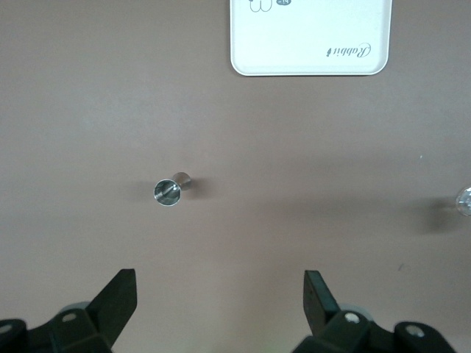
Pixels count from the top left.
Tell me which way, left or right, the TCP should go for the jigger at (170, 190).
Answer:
left
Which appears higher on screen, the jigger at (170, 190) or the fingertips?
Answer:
the jigger at (170, 190)
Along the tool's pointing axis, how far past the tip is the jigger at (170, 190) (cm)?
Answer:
35 centimeters
